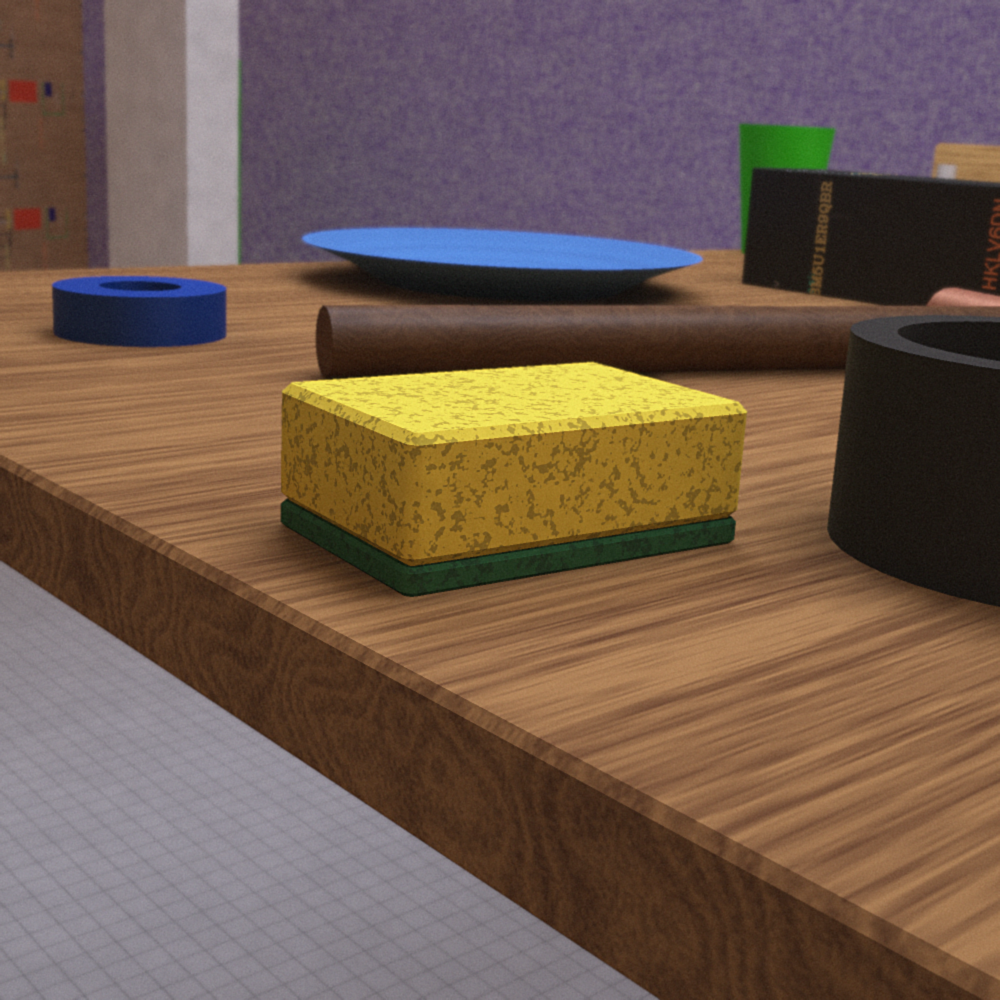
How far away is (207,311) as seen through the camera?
1.794ft

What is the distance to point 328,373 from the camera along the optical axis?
1.582ft

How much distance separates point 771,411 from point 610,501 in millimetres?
194

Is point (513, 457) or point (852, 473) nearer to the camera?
point (513, 457)

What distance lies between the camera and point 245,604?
274mm

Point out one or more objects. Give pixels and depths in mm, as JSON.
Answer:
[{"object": "sponge", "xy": [506, 472], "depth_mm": 278}]

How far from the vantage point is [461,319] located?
493 millimetres

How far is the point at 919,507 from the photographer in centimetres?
29.4

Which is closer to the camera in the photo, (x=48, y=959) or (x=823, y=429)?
(x=823, y=429)

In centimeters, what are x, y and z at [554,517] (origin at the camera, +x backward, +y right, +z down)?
(-28.8, 1.1, 0.4)

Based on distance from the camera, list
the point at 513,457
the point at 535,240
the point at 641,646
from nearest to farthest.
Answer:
the point at 641,646, the point at 513,457, the point at 535,240

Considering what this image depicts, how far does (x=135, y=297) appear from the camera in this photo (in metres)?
0.528

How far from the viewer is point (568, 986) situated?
1.439 meters

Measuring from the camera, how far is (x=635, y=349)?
516 millimetres

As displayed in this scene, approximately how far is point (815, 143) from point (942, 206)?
0.963 feet

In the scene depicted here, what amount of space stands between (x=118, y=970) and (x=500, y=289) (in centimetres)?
99.7

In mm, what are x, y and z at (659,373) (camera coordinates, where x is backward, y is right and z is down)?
(-536, 61, -48)

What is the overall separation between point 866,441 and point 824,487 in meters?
0.069
